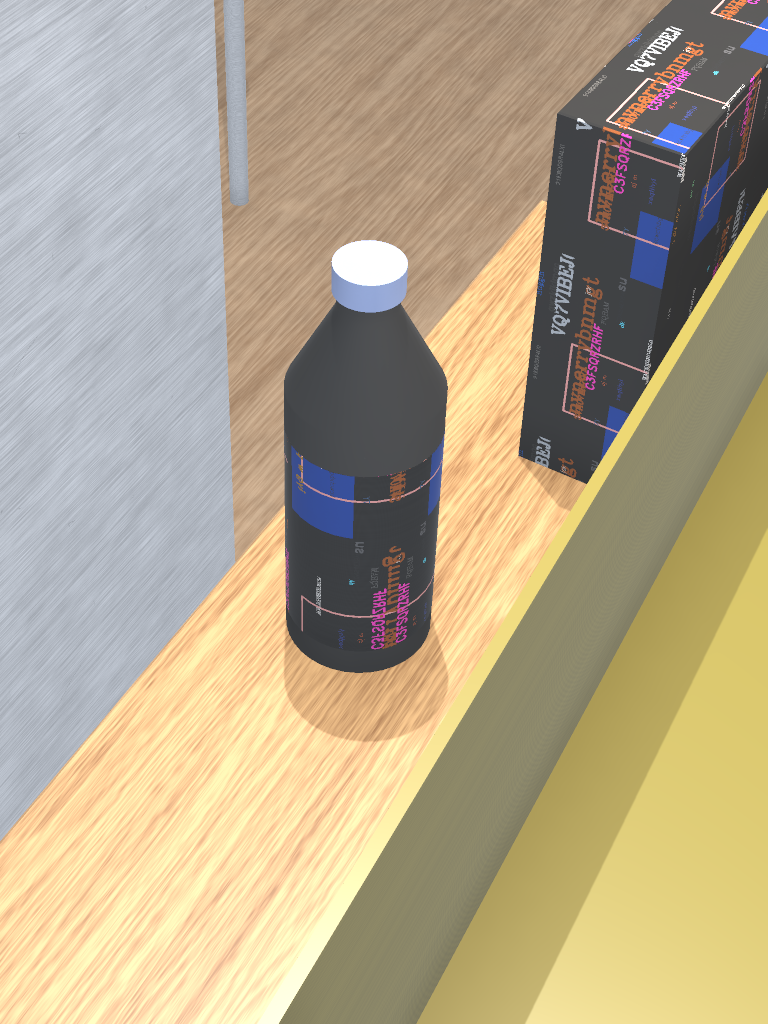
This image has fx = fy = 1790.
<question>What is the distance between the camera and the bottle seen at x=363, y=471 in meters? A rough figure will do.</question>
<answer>0.73 m.</answer>
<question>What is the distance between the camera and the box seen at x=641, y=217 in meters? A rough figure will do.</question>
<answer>0.80 m.</answer>
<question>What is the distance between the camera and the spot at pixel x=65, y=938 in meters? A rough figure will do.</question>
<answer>0.72 m.</answer>
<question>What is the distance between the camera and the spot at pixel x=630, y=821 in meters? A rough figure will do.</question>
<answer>0.76 m.</answer>
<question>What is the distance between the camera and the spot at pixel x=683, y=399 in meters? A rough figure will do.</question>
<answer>0.77 m.</answer>
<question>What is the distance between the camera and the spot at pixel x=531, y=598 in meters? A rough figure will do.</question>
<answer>0.63 m.</answer>
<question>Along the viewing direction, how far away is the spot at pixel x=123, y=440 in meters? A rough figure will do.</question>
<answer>1.25 m.</answer>
